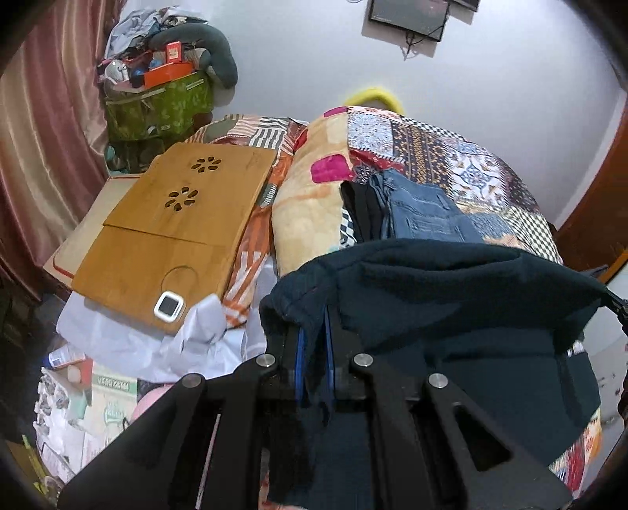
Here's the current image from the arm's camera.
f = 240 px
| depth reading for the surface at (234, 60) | 1.024 m |
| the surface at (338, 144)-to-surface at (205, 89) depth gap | 0.503 m |
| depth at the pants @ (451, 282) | 0.145 m |
